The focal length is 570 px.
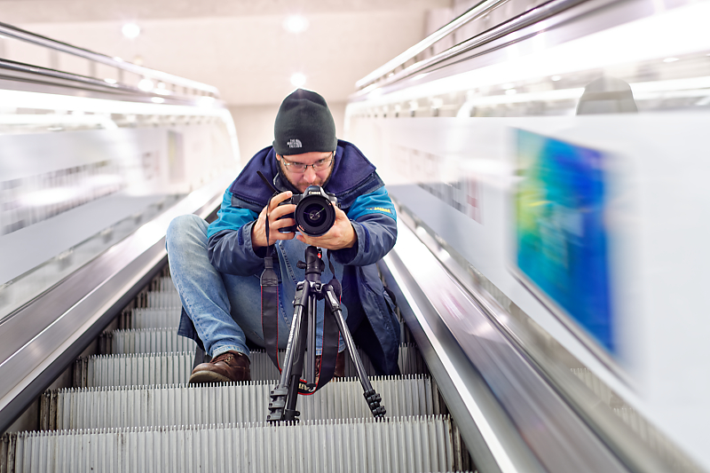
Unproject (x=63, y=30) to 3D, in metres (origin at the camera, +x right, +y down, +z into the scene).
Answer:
(-6.10, -4.31, 11.90)

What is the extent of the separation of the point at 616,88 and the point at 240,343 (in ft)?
5.47

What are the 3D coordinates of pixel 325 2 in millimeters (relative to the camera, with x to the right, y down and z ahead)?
(-549, -4326, 10492)

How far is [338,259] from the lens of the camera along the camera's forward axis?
216cm

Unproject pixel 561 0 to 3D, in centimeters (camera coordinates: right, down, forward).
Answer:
(50, -57, 138)

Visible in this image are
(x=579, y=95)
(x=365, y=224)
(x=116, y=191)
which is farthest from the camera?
(x=116, y=191)

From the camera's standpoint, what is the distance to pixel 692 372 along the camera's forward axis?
3.09ft

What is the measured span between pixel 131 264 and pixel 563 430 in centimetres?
257

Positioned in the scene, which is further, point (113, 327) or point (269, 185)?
point (113, 327)

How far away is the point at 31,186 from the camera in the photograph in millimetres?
2379

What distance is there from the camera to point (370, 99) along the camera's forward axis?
17.5 feet

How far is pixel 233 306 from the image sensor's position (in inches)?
96.9

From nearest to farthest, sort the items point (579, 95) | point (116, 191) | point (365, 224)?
point (579, 95), point (365, 224), point (116, 191)

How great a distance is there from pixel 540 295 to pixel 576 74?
1.90 ft

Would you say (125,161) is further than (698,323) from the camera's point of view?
Yes

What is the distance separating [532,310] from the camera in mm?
1595

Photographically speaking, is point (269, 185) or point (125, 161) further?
point (125, 161)

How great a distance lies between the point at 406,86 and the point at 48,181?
7.06ft

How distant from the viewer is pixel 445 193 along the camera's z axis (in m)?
2.79

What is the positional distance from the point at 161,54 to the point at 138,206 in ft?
34.9

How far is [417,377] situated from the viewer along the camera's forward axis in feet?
7.21

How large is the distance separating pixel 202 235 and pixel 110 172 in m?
1.25

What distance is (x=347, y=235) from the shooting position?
2.00 m
